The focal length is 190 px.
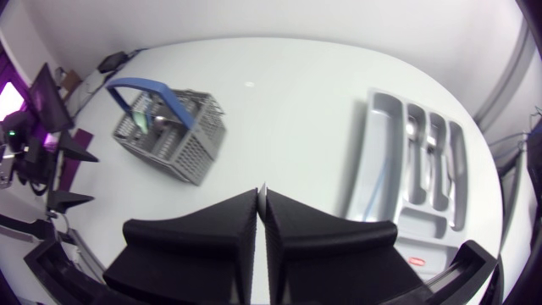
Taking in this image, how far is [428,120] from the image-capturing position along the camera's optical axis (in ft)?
1.00

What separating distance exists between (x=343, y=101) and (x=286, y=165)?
0.22 meters

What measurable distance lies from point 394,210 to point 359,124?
20.6 centimetres

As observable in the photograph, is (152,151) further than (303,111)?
No

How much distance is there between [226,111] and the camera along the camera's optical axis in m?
0.47

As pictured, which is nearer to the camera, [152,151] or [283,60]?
[152,151]

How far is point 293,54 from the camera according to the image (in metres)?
0.55

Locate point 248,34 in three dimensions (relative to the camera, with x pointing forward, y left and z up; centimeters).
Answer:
(65.8, 5.7, 41.7)

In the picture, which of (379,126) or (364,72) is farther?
(364,72)

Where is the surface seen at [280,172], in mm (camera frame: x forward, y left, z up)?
(365, -33, -57)

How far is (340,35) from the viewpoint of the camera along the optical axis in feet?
1.81

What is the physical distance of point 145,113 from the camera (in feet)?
1.12

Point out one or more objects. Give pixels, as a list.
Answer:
- organizer [440, 225]

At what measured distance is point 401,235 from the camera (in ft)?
0.74

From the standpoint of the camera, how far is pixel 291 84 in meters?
0.48

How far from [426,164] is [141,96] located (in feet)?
2.23

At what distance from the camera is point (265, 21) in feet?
1.95

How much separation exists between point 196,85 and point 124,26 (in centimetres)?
73.0
